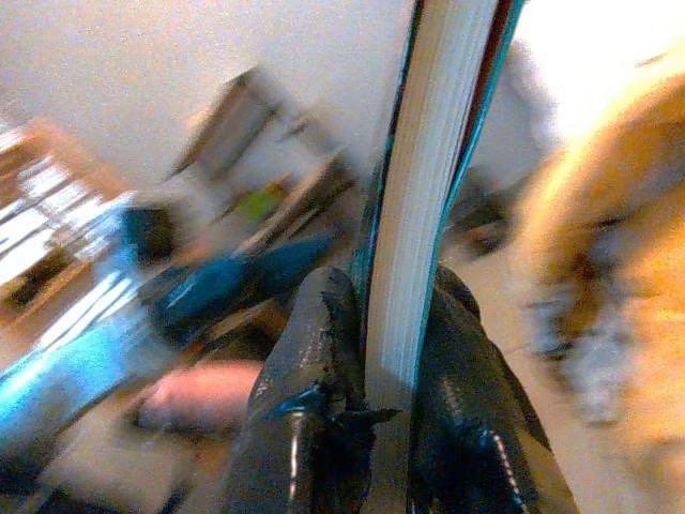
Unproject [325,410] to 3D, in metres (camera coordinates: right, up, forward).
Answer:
(-0.002, -0.021, 0.056)

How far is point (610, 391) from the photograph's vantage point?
12.08 inches

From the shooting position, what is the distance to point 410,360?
2.52 inches

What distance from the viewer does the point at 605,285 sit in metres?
0.354

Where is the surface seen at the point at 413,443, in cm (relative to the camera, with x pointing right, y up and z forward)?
(1.1, -2.9, 6.5)

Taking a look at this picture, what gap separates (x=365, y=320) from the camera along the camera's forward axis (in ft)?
0.214

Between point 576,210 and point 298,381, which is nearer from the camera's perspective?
point 298,381

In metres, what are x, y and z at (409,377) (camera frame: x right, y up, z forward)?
(0.010, -0.019, 0.065)

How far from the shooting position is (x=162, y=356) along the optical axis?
0.250 meters

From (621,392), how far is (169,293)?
0.915 feet

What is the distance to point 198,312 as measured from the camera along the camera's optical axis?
233 mm

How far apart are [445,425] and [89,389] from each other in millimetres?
304

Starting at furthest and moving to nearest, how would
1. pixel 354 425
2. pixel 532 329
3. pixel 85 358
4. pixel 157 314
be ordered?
pixel 532 329 > pixel 85 358 > pixel 157 314 > pixel 354 425

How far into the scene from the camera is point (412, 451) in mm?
65

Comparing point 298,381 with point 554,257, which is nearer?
point 298,381

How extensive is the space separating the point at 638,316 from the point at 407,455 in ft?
0.939

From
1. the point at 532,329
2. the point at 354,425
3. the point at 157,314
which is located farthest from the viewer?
the point at 532,329

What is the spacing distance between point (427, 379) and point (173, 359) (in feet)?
0.725

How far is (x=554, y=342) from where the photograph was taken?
39.6 cm

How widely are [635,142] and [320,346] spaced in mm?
311

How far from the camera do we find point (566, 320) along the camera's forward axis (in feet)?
1.270

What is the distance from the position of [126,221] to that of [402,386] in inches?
9.69

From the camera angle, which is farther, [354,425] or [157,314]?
[157,314]
